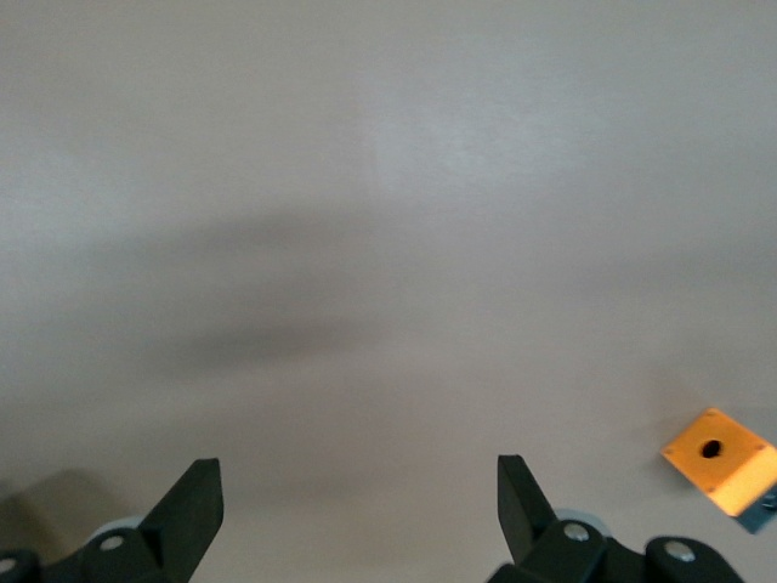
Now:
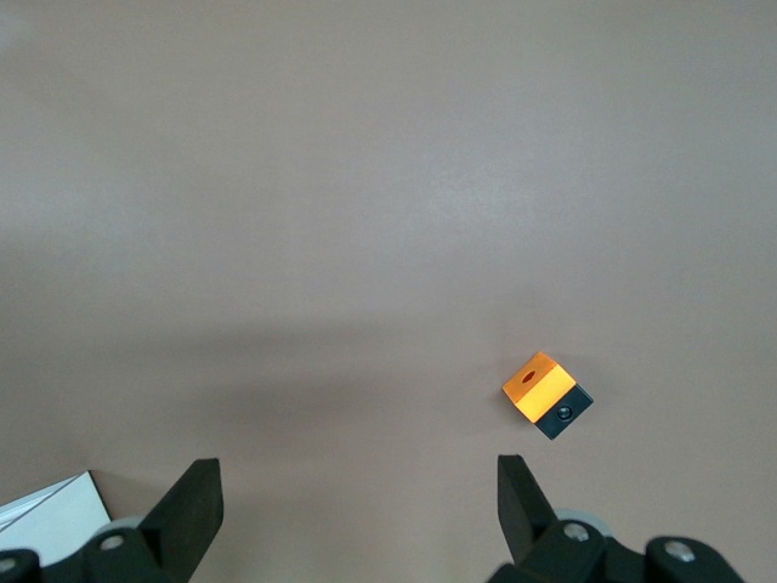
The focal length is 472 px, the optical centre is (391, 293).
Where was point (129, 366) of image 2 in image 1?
[176, 459]
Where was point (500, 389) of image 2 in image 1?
[659, 453]
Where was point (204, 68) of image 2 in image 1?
[250, 35]
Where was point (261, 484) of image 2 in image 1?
out of view
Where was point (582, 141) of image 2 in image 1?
out of view
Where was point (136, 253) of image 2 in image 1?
[171, 314]
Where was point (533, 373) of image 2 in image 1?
[719, 445]
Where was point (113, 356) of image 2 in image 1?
[153, 449]
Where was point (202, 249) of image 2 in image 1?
[265, 304]
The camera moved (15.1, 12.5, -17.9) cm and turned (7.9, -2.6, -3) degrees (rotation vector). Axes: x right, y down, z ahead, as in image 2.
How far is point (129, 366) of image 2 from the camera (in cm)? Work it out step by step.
In image 1: (176, 459)
Lens distortion: small
Without the rotation = (176, 459) rotated by (-7.9, 2.6, 3) degrees = (179, 520)
Shift in y = 520 − 366 = 154 px
Pixels from centre = 520 − 293 = 227 px
Depth = (focal length × move down − pixels from centre × move ahead) / shift = (472 × 12.5 − 227 × (-17.9)) / 154 = (5900 − (-4063.3)) / 154 = 9963.3 / 154 = 64.7 cm
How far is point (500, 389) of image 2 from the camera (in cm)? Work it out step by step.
In image 1: (659, 453)
Lens distortion: small
Without the rotation = (659, 453) rotated by (-7.9, 2.6, 3) degrees = (695, 552)
Shift in x = 695 − 500 = 195 px
Pixels from centre = 695 − 391 = 304 px
Depth = (focal length × move right − pixels from centre × move ahead) / shift = (472 × 15.1 − 304 × (-17.9)) / 195 = (7127.2 − (-5441.6)) / 195 = 12568.8 / 195 = 64.5 cm
